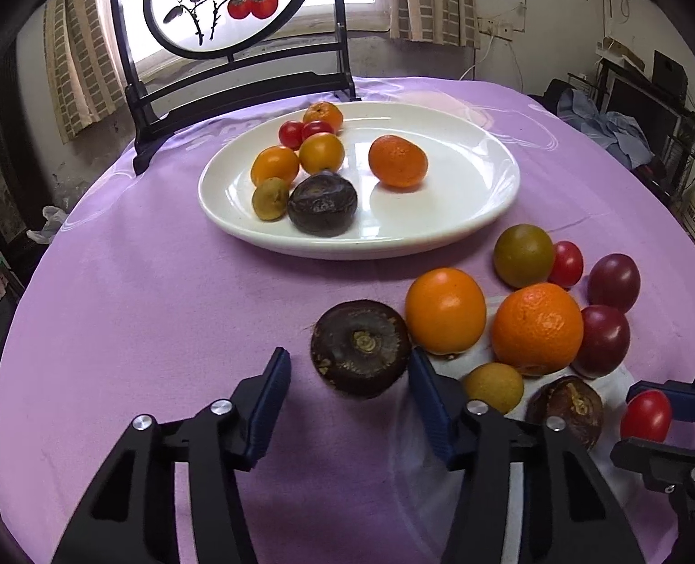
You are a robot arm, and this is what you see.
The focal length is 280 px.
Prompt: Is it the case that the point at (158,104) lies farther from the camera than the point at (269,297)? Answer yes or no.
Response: yes

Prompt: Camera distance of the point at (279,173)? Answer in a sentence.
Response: The scene depth at the point at (279,173) is 190 millimetres.

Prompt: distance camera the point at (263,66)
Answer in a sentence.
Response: From where the picture was taken, the point at (263,66) is about 741 millimetres away.

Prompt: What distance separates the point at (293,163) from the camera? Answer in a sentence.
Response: By my estimate, the point at (293,163) is 194 millimetres from the camera.

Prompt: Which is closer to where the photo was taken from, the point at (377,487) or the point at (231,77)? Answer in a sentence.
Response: Between the point at (377,487) and the point at (231,77), the one more in the foreground is the point at (377,487).

